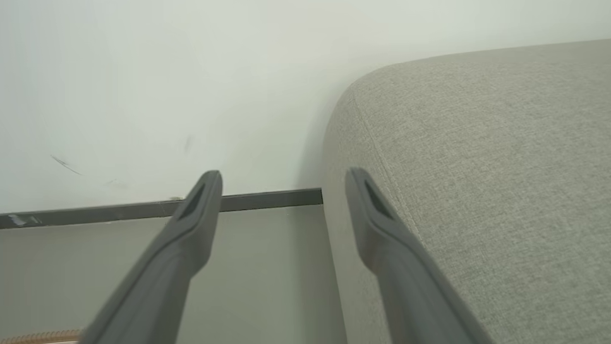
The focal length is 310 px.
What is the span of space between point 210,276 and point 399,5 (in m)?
0.529

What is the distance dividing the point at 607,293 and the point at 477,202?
0.075m

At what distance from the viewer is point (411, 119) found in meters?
0.294

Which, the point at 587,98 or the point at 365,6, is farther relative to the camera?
the point at 365,6

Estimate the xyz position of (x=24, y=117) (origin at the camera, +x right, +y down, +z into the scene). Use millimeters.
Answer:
(-494, -96, 490)

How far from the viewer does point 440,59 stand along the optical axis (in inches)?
15.59

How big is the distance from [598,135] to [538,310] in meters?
0.149

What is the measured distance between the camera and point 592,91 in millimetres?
283

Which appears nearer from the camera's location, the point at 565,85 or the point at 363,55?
the point at 565,85

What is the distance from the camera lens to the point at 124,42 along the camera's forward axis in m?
0.422

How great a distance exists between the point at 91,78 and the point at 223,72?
21.3 cm

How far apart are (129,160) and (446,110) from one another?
0.543 m

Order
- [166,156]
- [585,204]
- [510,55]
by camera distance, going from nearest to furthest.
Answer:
1. [585,204]
2. [510,55]
3. [166,156]

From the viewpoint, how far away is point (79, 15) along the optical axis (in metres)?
0.393

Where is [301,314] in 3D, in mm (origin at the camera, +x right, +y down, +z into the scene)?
(-6, 234, 521)

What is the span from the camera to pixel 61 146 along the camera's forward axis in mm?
537

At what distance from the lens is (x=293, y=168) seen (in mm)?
613

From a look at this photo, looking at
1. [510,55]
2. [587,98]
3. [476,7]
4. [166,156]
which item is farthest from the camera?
[166,156]

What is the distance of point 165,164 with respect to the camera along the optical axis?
58.5cm

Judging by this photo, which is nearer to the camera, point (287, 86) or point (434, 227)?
point (434, 227)

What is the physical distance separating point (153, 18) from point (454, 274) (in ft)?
1.483

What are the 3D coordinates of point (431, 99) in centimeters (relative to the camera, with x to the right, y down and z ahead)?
(11.7, -6.7, 30.7)

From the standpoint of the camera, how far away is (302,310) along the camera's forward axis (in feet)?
1.724
